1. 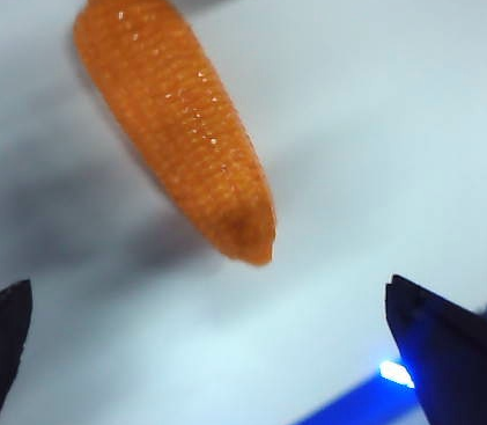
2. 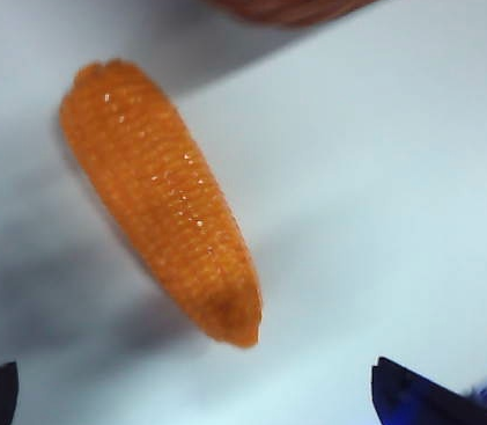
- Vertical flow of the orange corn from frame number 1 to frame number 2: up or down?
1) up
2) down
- 2
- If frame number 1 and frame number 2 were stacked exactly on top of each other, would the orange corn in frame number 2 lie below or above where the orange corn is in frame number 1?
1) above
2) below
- 2
